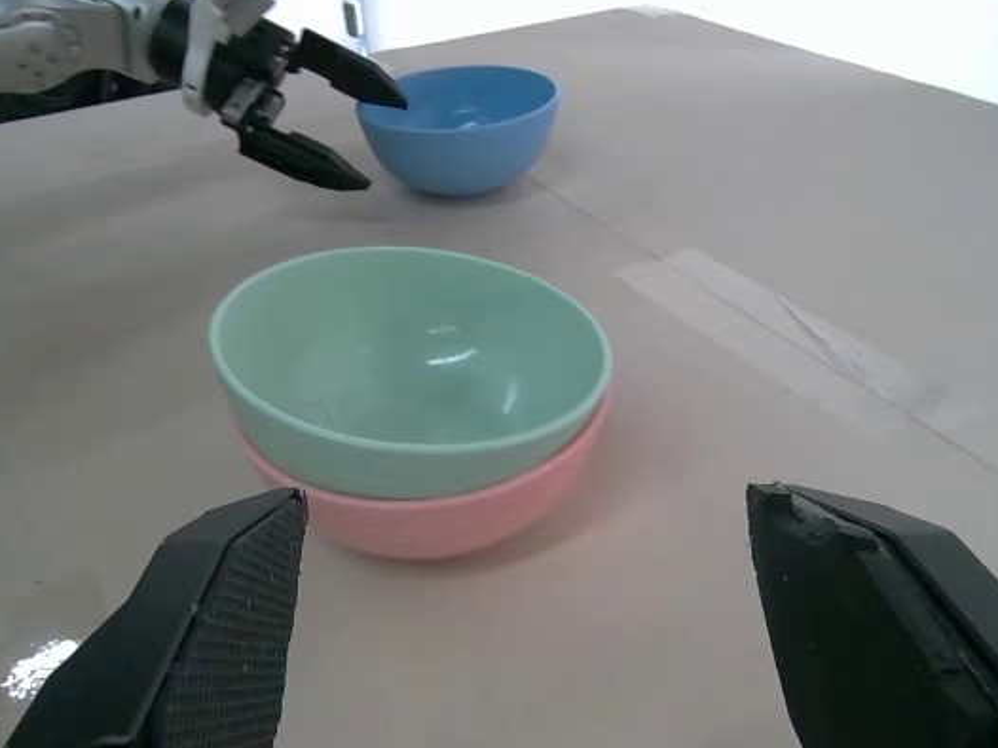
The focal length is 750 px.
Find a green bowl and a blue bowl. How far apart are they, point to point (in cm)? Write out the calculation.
Green bowl: at (388, 373), depth ≈ 32.0 cm
Blue bowl: at (473, 111), depth ≈ 53.7 cm
Difference across the image ≈ 20.9 cm
Depth difference = 53.7 - 32.0 = 21.7 cm
Distance = sqrt(difference across the image^2 + depth difference^2) = sqrt(20.9^2 + 21.7^2) = 30.1 cm
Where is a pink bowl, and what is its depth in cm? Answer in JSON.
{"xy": [422, 528], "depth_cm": 23.3}
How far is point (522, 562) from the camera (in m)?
0.270
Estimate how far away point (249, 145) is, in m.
0.444
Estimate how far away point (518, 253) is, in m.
0.449
